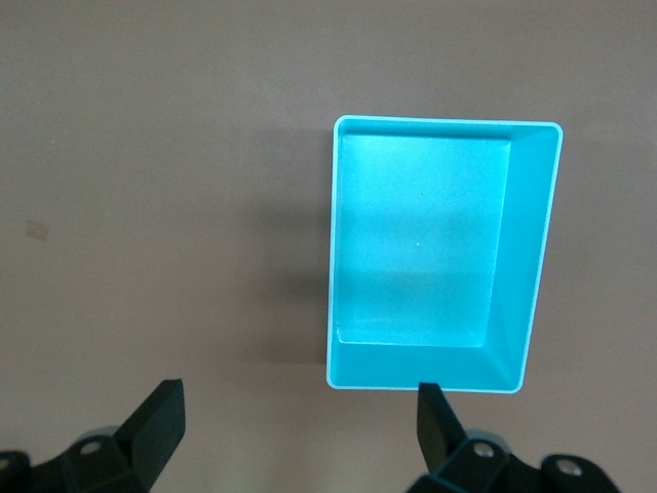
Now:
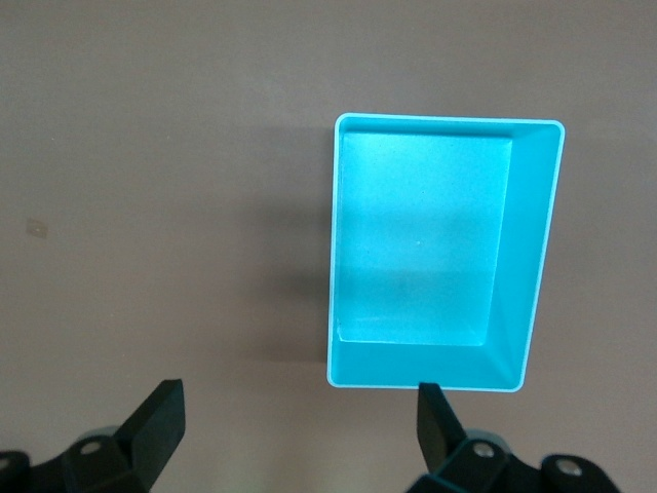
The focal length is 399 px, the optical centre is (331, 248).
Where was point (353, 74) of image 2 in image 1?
[352, 76]
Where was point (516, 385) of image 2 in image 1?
[516, 386]
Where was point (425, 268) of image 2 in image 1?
[424, 270]
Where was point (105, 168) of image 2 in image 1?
[105, 171]
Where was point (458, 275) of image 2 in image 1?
[457, 277]
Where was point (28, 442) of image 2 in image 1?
[28, 442]
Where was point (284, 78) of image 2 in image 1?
[283, 80]
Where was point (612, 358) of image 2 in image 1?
[611, 359]
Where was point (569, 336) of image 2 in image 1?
[568, 337]
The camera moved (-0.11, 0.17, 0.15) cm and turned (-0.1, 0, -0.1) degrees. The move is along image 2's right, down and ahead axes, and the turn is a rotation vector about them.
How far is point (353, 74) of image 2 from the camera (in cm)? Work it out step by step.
In image 1: (352, 76)
Lens distortion: small
Corrected for the turn = (352, 76) rotated by (0.1, 0, 0.1) degrees = (352, 75)
Shift in x = 352 − 353 = -1 px, too small to triangulate
Depth ≈ 49.5 cm
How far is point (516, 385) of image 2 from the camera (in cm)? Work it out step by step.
In image 1: (516, 386)
Lens distortion: small
Corrected for the turn = (516, 386) rotated by (0.1, 0, 0.1) degrees = (516, 386)
Shift in y = 386 − 385 = 1 px, too small to triangulate
Depth ≈ 46.1 cm
